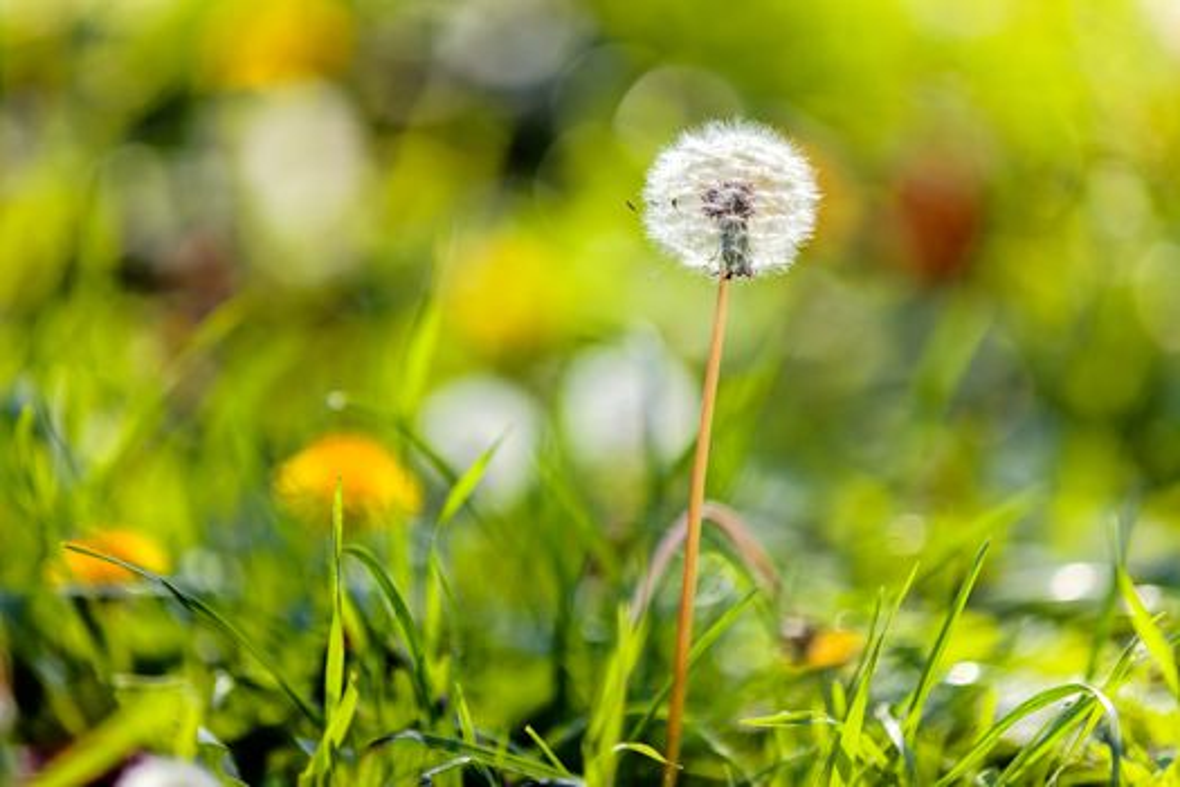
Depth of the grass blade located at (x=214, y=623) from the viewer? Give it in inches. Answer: Roughly 24.6 inches from the viewpoint.
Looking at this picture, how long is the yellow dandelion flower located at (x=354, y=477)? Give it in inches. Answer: Maybe 1.8 inches.
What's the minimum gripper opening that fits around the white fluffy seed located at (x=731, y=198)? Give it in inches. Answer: 1.6 inches or so.
